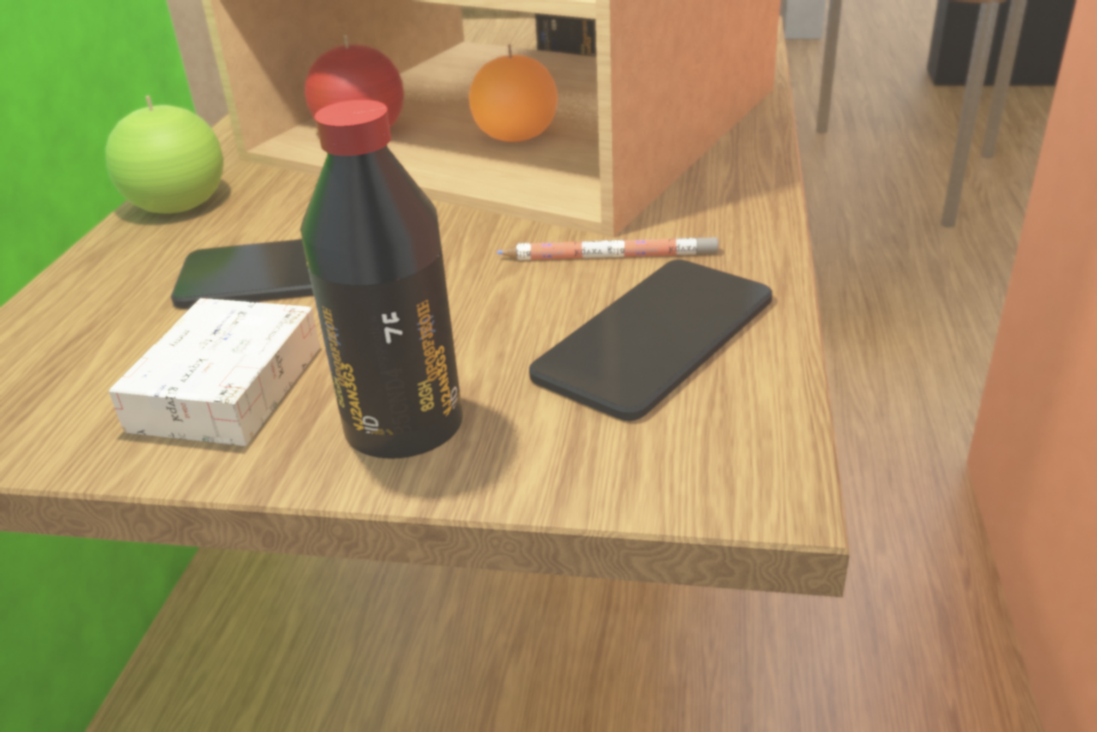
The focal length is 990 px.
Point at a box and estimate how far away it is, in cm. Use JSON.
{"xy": [217, 372], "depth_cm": 50.4}
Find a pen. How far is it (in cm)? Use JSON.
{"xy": [613, 249], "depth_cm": 63.4}
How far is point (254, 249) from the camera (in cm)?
65.9
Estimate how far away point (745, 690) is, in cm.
109.1
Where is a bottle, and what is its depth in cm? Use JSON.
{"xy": [380, 290], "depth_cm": 43.0}
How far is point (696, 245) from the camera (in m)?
0.63
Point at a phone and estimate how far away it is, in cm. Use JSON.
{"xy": [650, 339], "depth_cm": 54.4}
